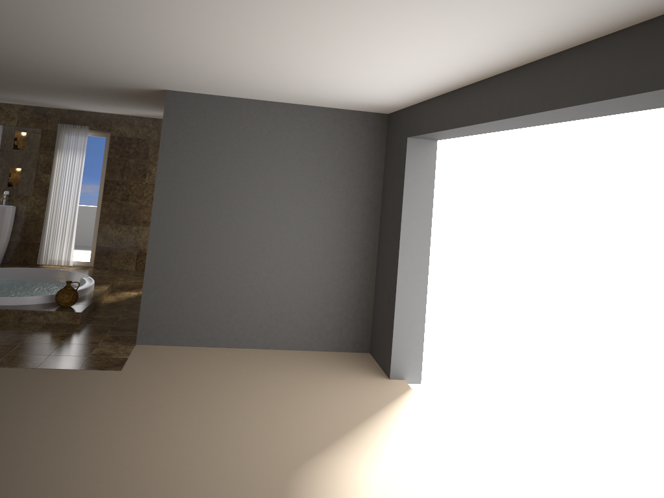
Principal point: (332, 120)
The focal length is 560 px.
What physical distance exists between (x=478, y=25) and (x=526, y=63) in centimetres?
78

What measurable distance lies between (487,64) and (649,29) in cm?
111

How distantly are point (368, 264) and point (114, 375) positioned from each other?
8.48 ft

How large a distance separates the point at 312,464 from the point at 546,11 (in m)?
2.98

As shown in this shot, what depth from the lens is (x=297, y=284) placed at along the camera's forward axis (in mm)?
5729

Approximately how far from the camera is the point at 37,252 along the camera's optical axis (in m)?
8.82

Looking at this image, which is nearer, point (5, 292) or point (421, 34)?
point (421, 34)

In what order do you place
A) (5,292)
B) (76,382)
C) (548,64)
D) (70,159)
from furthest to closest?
1. (70,159)
2. (5,292)
3. (76,382)
4. (548,64)

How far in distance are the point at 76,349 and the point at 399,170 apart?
341 cm

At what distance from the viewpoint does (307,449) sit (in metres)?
3.64

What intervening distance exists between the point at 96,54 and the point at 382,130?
3038 millimetres

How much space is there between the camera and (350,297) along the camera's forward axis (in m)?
5.81

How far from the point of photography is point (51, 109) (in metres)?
9.05

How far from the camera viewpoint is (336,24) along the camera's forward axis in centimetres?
274

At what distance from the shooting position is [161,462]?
332 centimetres

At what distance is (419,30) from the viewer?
2.73 m

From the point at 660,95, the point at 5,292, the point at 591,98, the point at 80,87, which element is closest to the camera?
the point at 660,95

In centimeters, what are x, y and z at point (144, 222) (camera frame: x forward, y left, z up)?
(914, 305, -166)

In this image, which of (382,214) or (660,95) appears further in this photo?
(382,214)

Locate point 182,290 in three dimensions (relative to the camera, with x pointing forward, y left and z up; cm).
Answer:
(553, 147, -168)

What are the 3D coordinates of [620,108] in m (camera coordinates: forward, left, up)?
(2.67, -1.38, 0.05)

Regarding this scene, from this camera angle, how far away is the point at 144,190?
362 inches

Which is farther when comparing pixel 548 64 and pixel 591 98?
pixel 548 64
